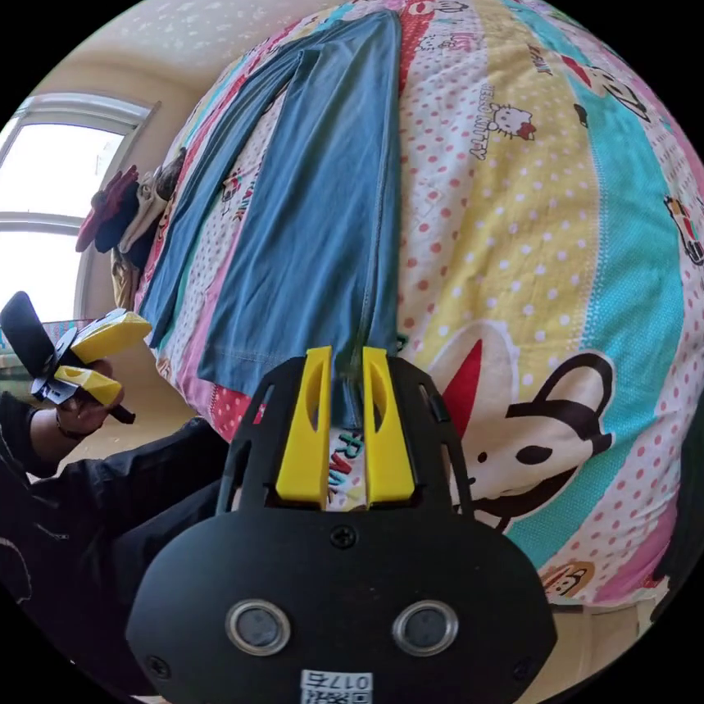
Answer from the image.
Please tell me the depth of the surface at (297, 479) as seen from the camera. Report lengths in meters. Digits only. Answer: 0.06
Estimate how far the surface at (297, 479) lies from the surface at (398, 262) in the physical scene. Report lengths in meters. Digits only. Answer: 0.14
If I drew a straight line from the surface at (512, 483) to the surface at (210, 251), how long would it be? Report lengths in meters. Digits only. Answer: 0.42
